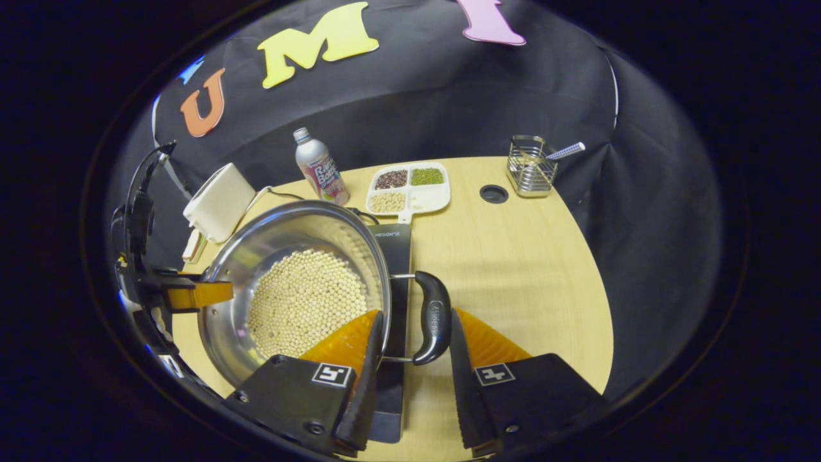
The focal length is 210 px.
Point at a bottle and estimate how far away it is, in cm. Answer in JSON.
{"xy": [315, 161], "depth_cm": 29.1}
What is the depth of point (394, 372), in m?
0.15
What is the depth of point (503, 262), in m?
0.26
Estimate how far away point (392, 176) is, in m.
0.41
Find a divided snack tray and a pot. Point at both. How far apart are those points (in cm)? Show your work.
Divided snack tray: pixel (426, 197), depth: about 34.7 cm
Pot: pixel (306, 225), depth: about 22.0 cm
Offset across the image: about 16.0 cm
Depth offset = 34.7 - 22.0 = 12.7 cm
Total distance = sqrt(offset across the image^2 + depth offset^2) = sqrt(16.0^2 + 12.7^2) = 20.4 cm
